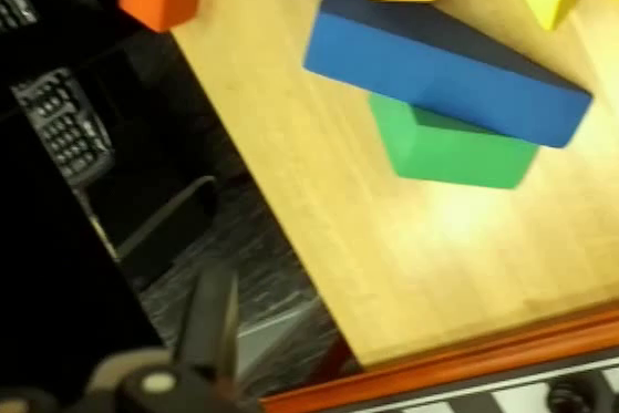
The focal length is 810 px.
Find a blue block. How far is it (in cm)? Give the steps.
Location: (395, 49)
Edges: (319, 10), (565, 144)
Apparent span = √((565 - 319)² + (144 - 10)²) = 280 px
Real span ≈ 15.0 cm
Depth = focal length · real span / apparent span = 810 · 15.0 / 280 = 43.4 cm
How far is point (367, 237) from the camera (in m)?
0.559
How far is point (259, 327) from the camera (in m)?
1.918
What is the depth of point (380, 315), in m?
0.585
